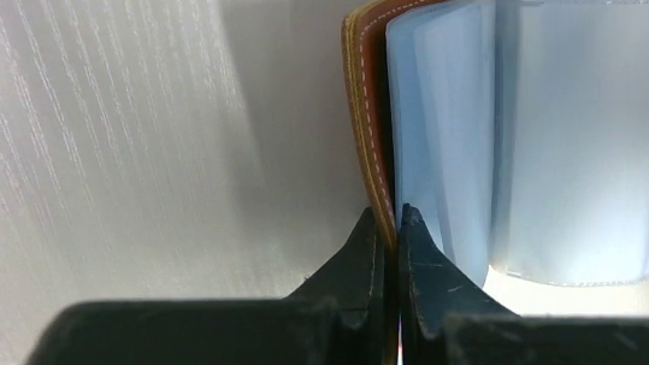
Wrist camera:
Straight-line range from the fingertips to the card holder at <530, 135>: 5.0cm.
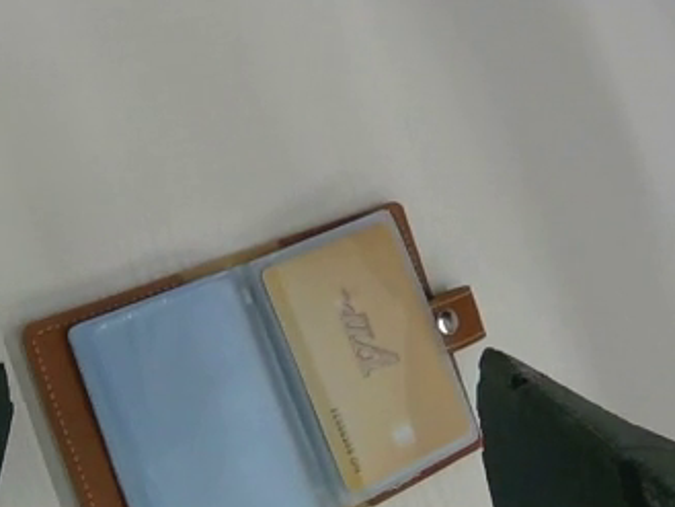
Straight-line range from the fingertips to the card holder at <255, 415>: 12.6cm.
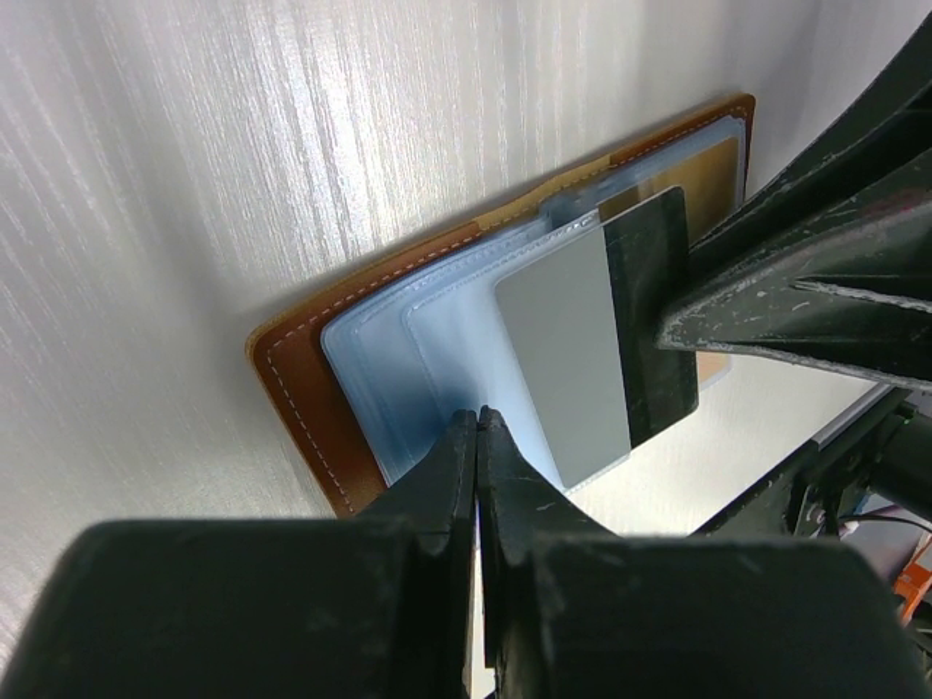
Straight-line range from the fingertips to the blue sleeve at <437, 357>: 2.6cm.
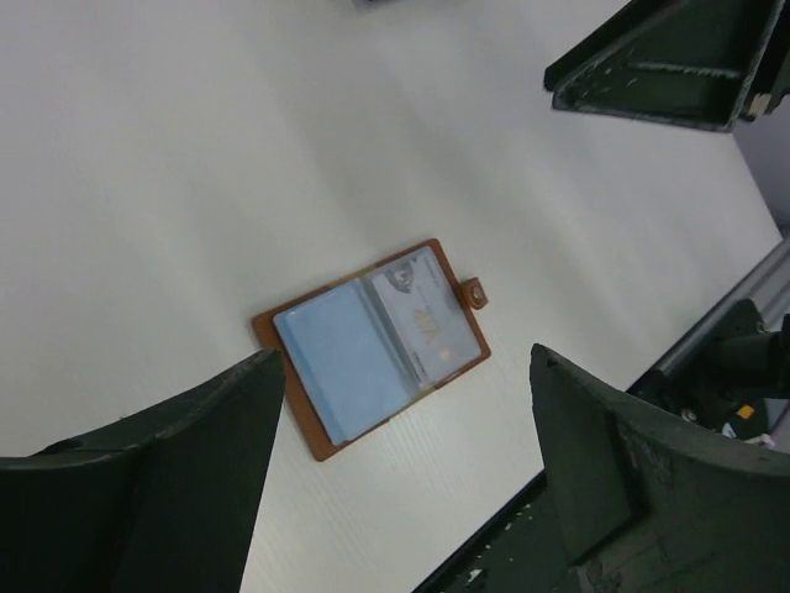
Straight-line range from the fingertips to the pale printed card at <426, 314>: 21.0cm.
